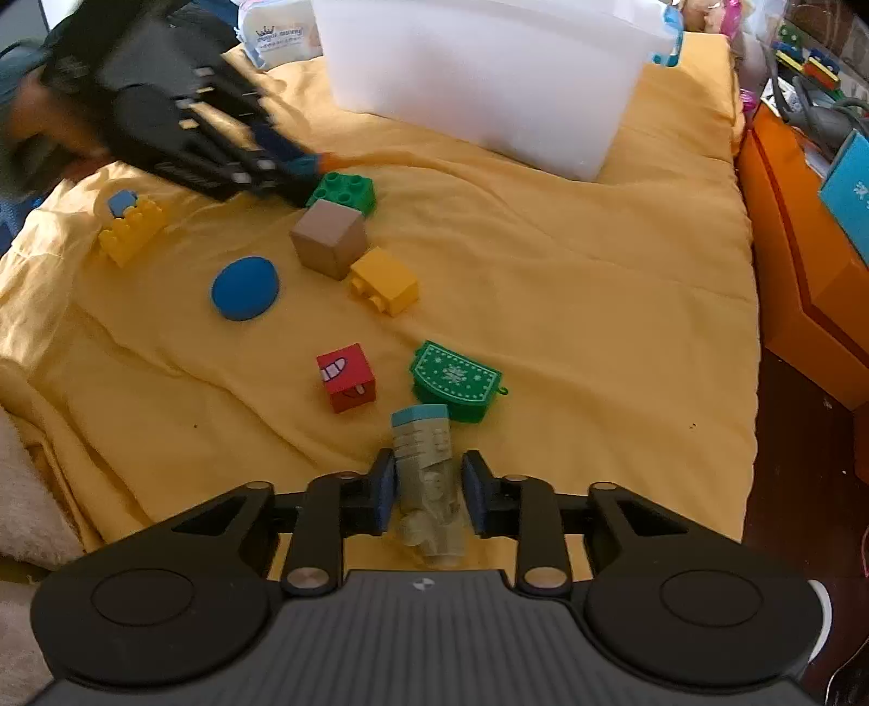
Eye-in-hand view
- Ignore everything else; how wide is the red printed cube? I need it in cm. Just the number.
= 2.0
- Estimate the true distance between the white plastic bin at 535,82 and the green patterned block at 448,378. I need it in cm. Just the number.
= 19.8
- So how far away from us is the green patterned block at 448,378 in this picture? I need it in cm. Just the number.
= 16.7
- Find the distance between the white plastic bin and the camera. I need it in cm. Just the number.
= 20.4
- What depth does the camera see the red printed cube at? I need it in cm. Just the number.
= 16.7
